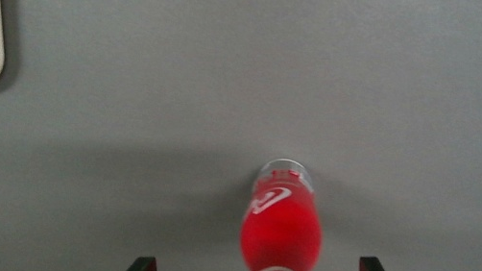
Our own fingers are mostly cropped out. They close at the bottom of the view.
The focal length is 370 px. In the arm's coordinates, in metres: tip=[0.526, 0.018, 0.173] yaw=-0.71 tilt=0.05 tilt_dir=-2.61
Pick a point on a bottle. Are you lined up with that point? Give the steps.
Bottle: pixel (279, 232)
Where the gripper would land: (264, 202)
Error right in the picture ≈ 0.010 m
Error up in the picture ≈ -0.007 m
Picture right, in the arm's axes = (cos(yaw), sin(yaw)) = (cos(-0.71), sin(-0.71)) = (0.758, -0.652)
Picture up, in the arm's axes = (-sin(yaw), cos(yaw)) = (0.652, 0.758)
Move = error right × picture right + error up × picture up = 0.010 × (0.758, -0.652) + (-0.007) × (0.652, 0.758) = (0.003, -0.012) m
New position = tip + move = (0.526, 0.018) + (0.003, -0.012) = (0.529, 0.006) m
Distance to move = √(0.003² + (-0.012)²) = 0.012 m
Lined up (within 0.02 m)? 0.012 < 0.02, so yes
